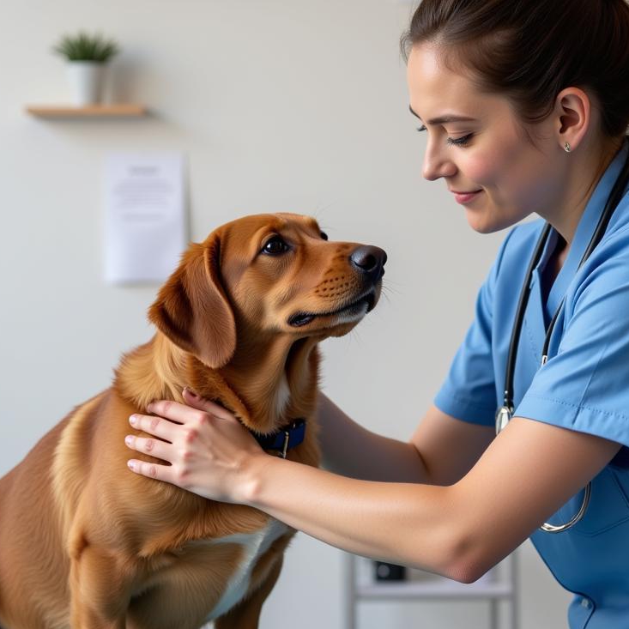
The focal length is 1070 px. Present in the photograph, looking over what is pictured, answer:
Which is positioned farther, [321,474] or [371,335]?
[371,335]

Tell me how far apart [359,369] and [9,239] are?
1.10 metres

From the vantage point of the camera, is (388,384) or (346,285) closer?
(346,285)

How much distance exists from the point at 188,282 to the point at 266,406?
0.61ft

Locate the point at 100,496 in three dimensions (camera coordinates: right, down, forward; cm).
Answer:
(-25, 22, 127)

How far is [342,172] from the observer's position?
3.15 m

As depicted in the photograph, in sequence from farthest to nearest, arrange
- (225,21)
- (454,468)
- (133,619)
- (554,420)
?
(225,21)
(454,468)
(133,619)
(554,420)

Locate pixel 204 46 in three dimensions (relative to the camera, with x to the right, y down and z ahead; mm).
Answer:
(-320, -780, 3119)

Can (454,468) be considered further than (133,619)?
Yes

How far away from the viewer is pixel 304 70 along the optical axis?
123 inches

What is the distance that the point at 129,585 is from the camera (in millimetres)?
1254

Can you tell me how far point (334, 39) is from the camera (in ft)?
10.2

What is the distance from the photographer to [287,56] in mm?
3125

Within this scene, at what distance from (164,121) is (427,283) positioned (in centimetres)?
91

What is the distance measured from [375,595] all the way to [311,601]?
41 centimetres

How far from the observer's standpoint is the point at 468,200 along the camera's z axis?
4.40 ft

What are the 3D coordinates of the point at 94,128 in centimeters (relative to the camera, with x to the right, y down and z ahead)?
(-64, -54, 313)

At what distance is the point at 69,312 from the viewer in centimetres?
317

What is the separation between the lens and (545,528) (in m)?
1.31

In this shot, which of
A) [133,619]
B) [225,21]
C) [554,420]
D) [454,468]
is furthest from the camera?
[225,21]

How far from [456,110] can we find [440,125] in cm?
4

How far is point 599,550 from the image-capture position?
1270 mm

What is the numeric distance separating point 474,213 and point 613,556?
17.8 inches
